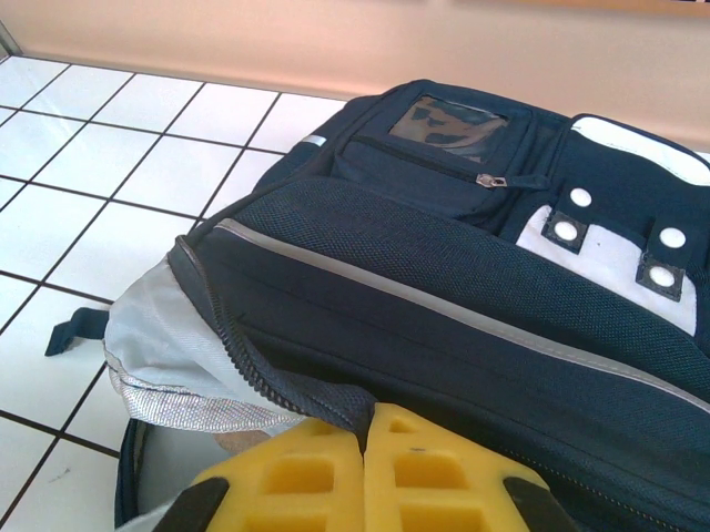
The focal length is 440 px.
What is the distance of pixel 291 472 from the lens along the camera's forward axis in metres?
0.071

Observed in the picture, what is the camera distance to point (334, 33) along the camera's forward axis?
0.463 m

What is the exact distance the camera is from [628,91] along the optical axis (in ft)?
1.382

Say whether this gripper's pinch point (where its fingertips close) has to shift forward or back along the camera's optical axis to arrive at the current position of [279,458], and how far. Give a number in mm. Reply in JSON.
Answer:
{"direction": "back", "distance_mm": 23}

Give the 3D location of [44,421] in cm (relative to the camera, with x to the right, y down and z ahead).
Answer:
(-21.6, 10.6, 30.3)

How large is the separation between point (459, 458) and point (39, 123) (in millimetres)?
606

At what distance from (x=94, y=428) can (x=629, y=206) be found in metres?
0.388

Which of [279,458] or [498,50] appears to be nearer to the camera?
[279,458]

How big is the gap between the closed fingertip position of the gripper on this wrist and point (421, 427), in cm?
1.8

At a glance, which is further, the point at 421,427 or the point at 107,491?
the point at 107,491

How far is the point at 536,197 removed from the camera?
286 mm

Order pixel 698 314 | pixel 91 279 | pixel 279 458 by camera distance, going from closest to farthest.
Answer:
1. pixel 279 458
2. pixel 698 314
3. pixel 91 279

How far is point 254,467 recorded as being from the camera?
0.067 meters

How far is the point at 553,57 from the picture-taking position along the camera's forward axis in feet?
1.370

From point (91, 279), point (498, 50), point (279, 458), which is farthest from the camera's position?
point (498, 50)

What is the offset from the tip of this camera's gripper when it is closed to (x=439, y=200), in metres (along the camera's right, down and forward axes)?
(0.052, -0.080, 0.187)

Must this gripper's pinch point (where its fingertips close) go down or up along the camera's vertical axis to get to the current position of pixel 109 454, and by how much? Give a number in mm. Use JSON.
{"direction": "down", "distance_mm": 88}

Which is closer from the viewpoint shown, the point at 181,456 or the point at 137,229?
the point at 181,456

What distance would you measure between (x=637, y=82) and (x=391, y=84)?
0.798 ft

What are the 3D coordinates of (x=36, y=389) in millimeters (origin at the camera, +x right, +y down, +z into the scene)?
(-233, 87, 317)

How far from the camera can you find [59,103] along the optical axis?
0.518 m

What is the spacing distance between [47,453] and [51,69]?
50.7cm

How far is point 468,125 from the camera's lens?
1.103 ft

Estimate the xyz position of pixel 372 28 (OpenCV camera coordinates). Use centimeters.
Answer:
(1.8, -25.0, 44.8)

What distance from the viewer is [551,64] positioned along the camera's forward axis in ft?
1.388

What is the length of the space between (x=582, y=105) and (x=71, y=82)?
600 millimetres
